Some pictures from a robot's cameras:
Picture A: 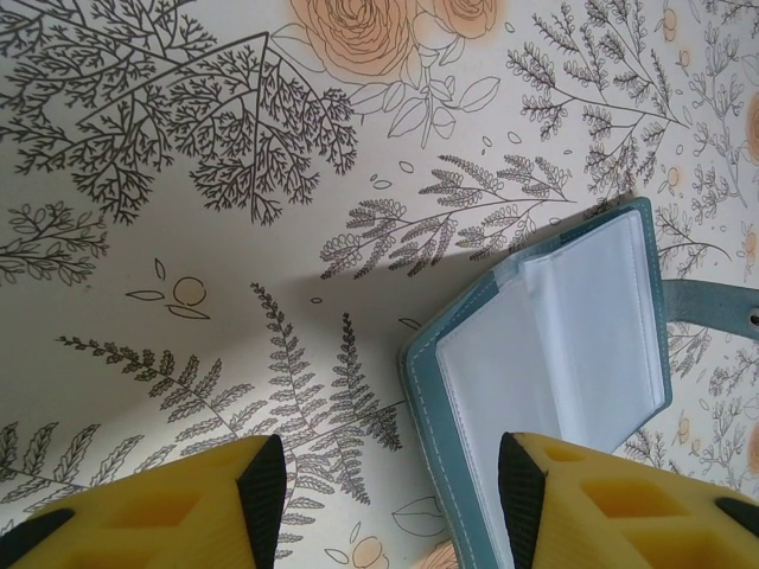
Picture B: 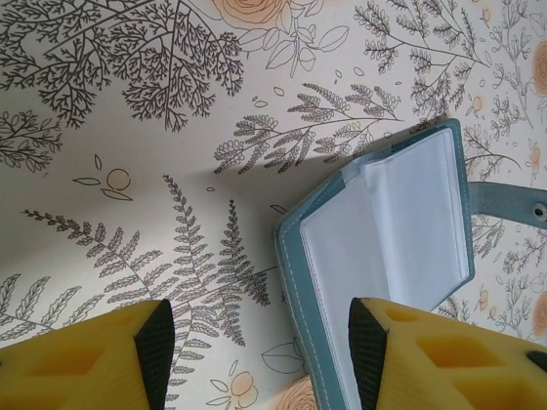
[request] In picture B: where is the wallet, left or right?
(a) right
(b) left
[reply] (a) right
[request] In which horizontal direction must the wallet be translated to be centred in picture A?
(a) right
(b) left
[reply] (b) left
